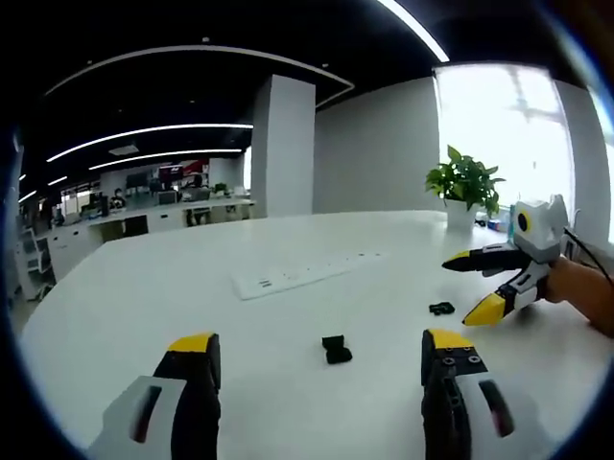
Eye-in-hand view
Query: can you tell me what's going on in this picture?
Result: a gripper with yellow-tipped fingers is over a white table with small black parts, a white strip and a potted plant on it, while another similar gripper reaches in from the right in an office.
Query: Please compute the straight-line distance between the white table near (144, 287) and the point at (177, 211). [cm]
Result: 175 cm
Query: Farther one, the point at (392, 133) or the white table near (144, 287)?
Result: The point at (392, 133)
Query: How much farther away does the point at (397, 284) sit than the point at (301, 387) in cm?
Result: 16 cm
Query: How far back from the lens is the point at (177, 211) in cm?
Result: 158 cm
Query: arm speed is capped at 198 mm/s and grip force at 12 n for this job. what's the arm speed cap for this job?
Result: the arm speed is capped at 198 mm/s.
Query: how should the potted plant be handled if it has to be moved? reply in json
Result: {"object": "potted plant", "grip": "hold the pot, not the leaves", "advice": "keep it upright and move it slowly so it doesn't tip"}
